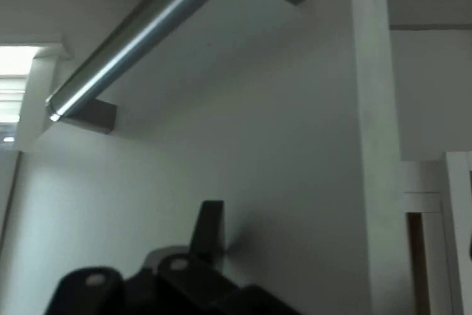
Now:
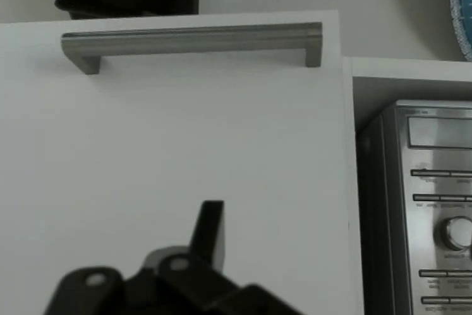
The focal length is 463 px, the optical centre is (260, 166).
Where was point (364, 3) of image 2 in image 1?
[455, 66]
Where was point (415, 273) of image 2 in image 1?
out of view
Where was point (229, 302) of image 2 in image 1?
on the gripper
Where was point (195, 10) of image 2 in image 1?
hidden
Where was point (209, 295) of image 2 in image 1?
on the gripper
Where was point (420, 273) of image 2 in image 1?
out of view
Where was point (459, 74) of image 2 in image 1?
out of view
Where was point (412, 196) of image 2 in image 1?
out of view
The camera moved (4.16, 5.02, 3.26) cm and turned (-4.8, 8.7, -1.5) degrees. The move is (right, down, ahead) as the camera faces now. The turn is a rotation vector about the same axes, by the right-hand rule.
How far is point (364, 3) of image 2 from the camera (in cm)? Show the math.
In image 1: (455, 66)
Lens distortion: small
Corrected for the turn = (455, 66) rotated by (4.8, -8.7, 1.5) degrees = (383, 35)
Parallax in y = 35 − 3 = 32 px
Pixels from centre = 35 − 166 = -131 px
Depth = (focal length × move down − pixels from centre × move ahead) ÷ parallax = (463 × 5.02 − (-131) × 3.26) ÷ 32 = (2324.26 − (-427.06)) ÷ 32 = 2751.32 ÷ 32 = 86.0 cm
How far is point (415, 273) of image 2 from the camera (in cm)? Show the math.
In image 1: out of view, so can't triangulate
Depth ≈ 37.9 cm
